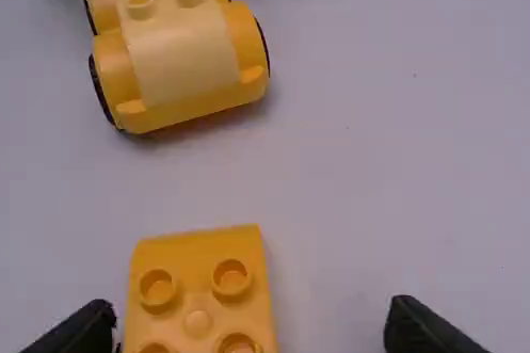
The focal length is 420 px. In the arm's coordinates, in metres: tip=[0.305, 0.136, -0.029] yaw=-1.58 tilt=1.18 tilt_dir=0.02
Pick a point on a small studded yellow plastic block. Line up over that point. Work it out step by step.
Small studded yellow plastic block: at (199, 343)
Spot straight below the gripper: (252, 321)
Offset right in the picture ≈ -0.010 m
Offset up in the picture ≈ -0.008 m
Picture right, in the arm's axes = (cos(yaw), sin(yaw)) = (cos(-1.58), sin(-1.58)) = (-0.009, -1.000)
Picture up, in the arm's axes = (-sin(yaw), cos(yaw)) = (1.000, -0.009)
Move = offset right * picture right + offset up * picture up = -0.010 * (-0.009, -1.000) + (-0.008) * (1.000, -0.009) = (-0.008, 0.010) m
Target = tip + move = (0.305, 0.136) + (-0.008, 0.010) = (0.297, 0.146) m
Length of the move = sqrt((-0.008)^2 + 0.010^2) = 0.013 m
Lined up before moving (within 0.02 m)? 0.013 < 0.02, so yes
